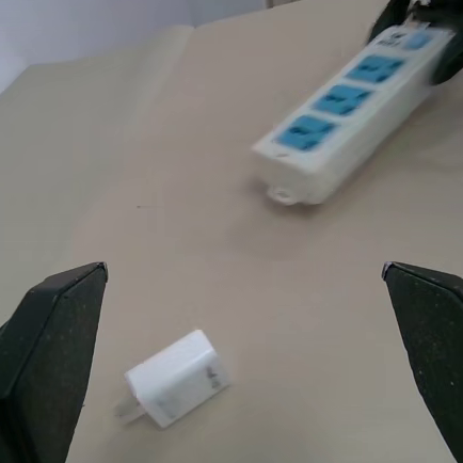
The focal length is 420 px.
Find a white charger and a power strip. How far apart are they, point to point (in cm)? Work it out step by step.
White charger: at (185, 374), depth: about 22.1 cm
Power strip: at (309, 154), depth: about 28.2 cm
Offset in the image plane: about 15.3 cm
Depth offset = 28.2 - 22.1 = 6.1 cm
Total distance = sqrt(offset in the image plane^2 + depth offset^2) = sqrt(15.3^2 + 6.1^2) = 16.5 cm
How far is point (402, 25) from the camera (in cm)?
33.1
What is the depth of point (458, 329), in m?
0.07
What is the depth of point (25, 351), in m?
0.06
